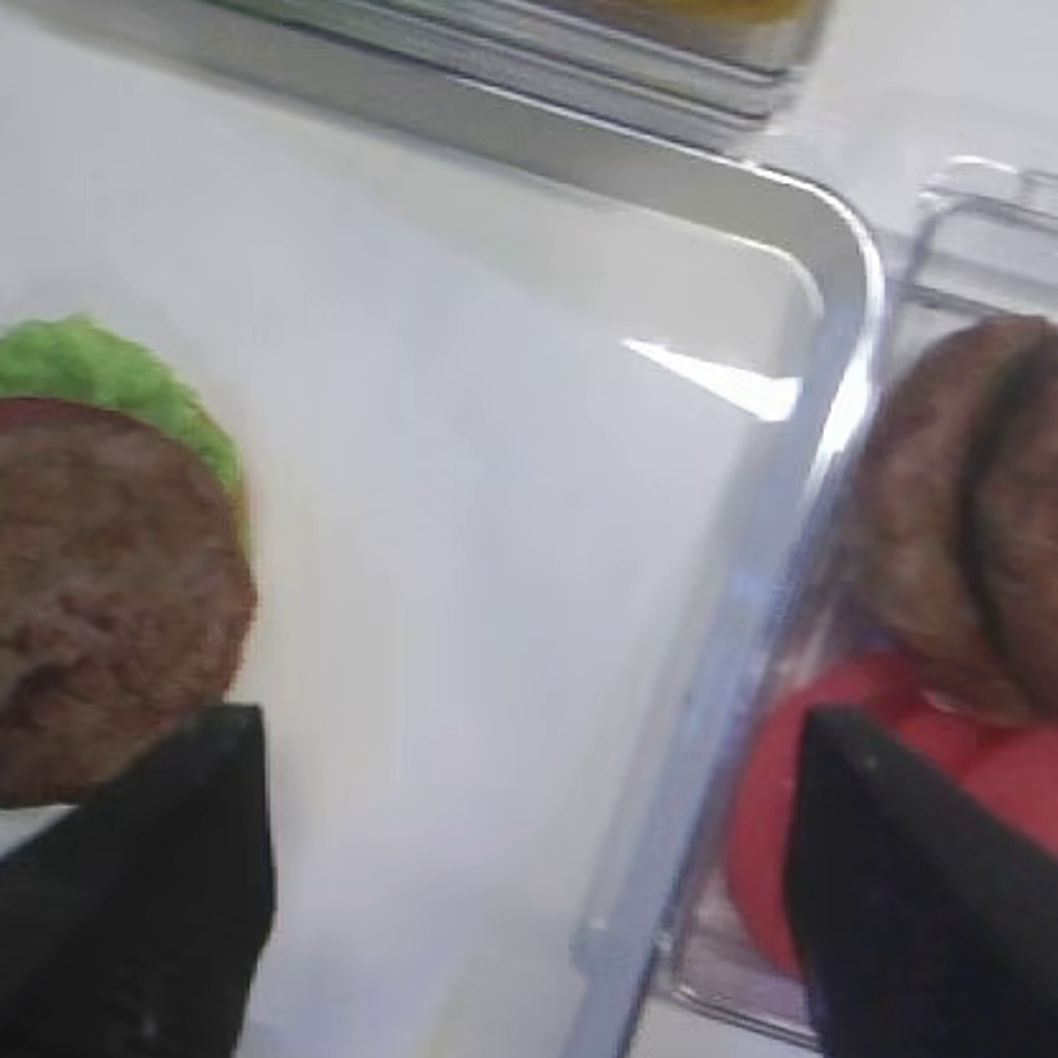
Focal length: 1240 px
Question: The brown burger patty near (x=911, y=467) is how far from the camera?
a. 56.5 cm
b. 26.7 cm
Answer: b

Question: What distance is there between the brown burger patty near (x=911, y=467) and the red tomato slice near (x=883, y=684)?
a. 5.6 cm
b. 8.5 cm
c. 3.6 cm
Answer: a

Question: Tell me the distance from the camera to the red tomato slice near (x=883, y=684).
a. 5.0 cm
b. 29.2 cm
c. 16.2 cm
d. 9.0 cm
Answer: b

